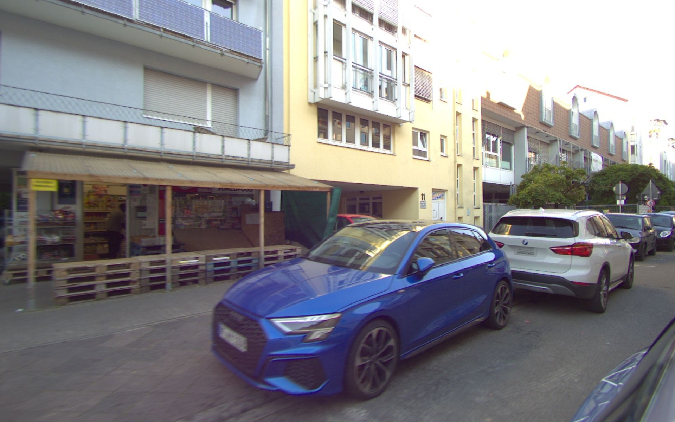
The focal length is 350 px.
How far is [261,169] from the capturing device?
11271mm

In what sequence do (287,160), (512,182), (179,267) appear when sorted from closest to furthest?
(179,267)
(287,160)
(512,182)

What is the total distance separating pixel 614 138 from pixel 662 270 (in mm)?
44096

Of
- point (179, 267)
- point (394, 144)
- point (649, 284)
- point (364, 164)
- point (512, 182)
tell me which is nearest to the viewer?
point (179, 267)

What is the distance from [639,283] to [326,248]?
754 cm

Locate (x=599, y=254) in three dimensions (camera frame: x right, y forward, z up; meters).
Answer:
(4.03, 5.28, -0.70)

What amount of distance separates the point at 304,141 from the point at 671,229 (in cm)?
1512

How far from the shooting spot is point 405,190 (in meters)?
17.4

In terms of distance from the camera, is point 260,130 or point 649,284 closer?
point 649,284

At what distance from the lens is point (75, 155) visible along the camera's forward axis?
24.5 feet

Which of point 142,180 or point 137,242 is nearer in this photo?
point 142,180

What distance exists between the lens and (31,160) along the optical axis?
6.06 metres

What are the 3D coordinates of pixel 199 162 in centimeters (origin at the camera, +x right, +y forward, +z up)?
(-375, 977, 118)

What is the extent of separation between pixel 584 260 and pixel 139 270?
7.35 meters

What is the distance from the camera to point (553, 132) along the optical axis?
24.6m

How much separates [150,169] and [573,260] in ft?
26.2

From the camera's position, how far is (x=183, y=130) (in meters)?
8.73

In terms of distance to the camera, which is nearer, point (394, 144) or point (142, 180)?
point (142, 180)

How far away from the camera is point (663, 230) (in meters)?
14.3

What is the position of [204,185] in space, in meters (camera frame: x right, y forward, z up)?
(-2.61, 7.08, 0.43)

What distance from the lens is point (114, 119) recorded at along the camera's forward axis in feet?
25.5

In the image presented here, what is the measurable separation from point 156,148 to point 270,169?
343 centimetres

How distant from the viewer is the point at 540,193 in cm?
1625
